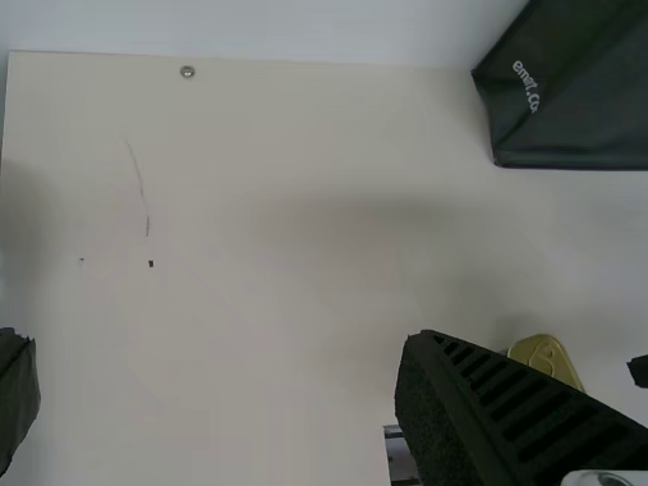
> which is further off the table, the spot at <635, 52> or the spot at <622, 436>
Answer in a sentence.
It's the spot at <622, 436>.
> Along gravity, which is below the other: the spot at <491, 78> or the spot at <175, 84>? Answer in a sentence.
It's the spot at <175, 84>.
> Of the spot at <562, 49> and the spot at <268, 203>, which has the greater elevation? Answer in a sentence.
It's the spot at <562, 49>.
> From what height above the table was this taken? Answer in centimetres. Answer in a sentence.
The camera is at 40.9 cm.
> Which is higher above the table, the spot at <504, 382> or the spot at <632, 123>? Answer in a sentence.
It's the spot at <504, 382>.
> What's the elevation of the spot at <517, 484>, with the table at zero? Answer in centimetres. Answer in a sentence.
It's 34.0 cm up.
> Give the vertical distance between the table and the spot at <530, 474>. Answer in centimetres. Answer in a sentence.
Its height is 34.0 cm.
